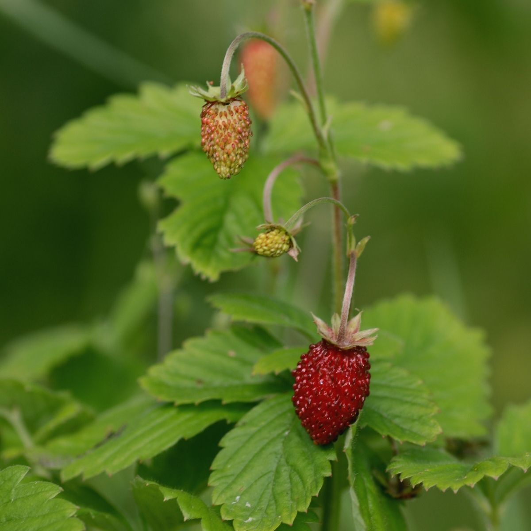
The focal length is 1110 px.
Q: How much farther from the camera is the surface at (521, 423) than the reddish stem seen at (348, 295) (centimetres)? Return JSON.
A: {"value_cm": 3.9}
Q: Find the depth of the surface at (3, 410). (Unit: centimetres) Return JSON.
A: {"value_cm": 20.3}
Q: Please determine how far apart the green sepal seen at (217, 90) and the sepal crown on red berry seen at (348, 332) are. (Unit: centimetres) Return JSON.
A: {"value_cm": 4.0}
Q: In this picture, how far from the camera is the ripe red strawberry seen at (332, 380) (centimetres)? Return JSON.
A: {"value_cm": 15.7}
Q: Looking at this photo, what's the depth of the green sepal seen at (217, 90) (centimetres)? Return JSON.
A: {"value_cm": 15.7}
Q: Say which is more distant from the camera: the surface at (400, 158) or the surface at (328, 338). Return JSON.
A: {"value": "surface at (400, 158)"}
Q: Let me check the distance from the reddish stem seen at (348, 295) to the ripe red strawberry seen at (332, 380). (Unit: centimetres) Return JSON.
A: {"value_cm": 1.2}
